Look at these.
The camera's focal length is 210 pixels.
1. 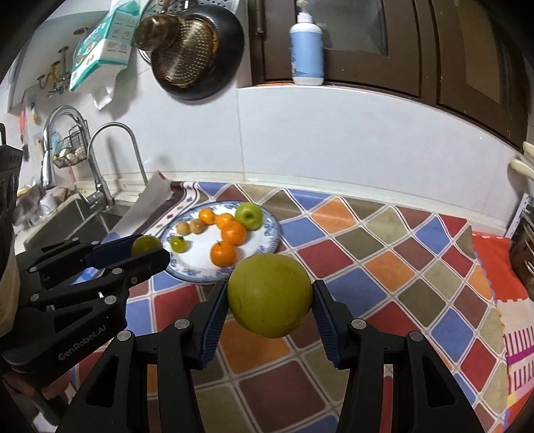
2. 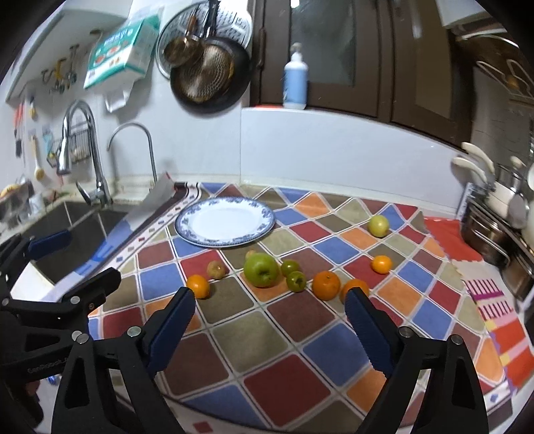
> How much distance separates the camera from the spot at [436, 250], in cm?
37.2
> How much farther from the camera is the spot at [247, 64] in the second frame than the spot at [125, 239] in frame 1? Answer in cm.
24.0
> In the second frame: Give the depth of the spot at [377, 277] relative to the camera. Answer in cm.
31.4
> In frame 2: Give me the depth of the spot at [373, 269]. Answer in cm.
33.0
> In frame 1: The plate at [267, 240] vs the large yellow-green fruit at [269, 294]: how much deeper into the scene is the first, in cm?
23.4
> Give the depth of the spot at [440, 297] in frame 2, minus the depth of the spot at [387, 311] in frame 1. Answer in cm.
3.6
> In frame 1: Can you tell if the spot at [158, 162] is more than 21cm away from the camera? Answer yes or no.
yes
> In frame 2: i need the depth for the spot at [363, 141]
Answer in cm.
45.3
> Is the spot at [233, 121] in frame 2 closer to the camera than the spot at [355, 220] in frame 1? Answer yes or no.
no
